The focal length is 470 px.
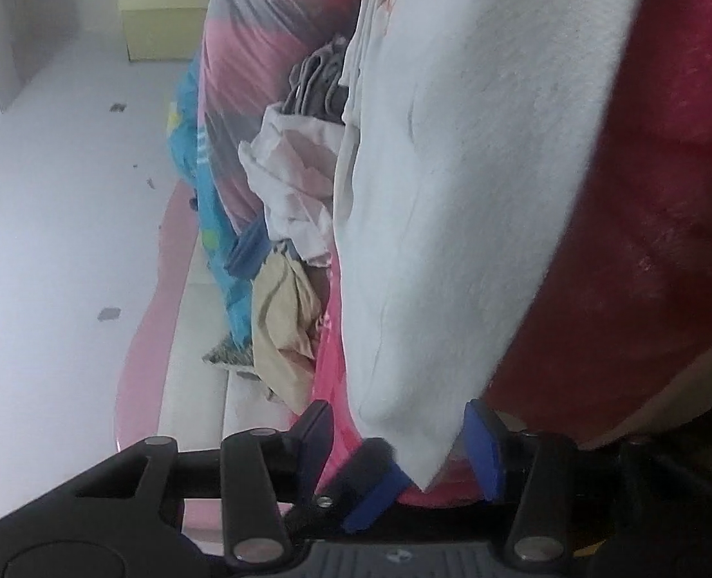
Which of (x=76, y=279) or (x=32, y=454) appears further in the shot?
(x=76, y=279)

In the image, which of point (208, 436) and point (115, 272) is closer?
point (208, 436)

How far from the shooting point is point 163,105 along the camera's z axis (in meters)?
2.081

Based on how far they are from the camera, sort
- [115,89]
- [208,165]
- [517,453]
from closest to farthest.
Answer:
1. [517,453]
2. [208,165]
3. [115,89]

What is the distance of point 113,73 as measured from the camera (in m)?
2.196

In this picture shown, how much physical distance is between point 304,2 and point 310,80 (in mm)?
157

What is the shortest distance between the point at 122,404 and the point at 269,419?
0.442 m

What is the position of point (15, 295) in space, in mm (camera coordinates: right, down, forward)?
(-1233, 16, 1415)

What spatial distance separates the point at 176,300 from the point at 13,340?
0.626 m

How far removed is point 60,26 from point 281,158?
293.2cm

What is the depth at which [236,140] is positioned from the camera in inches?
30.43

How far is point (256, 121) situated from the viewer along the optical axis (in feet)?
2.488

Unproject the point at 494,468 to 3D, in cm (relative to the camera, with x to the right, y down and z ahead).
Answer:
(2.6, 3.4, 8.5)

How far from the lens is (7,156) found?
5.835 feet

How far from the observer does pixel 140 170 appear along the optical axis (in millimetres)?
1832

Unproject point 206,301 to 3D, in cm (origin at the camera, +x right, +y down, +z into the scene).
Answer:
(-44.7, 3.6, 139.9)

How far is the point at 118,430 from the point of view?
117.6 centimetres

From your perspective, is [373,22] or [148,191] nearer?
[373,22]

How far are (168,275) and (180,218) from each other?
0.839ft

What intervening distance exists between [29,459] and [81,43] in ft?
8.059

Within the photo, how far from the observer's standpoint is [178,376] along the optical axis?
124.9cm

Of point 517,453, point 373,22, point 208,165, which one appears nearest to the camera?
point 517,453

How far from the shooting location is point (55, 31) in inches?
92.15
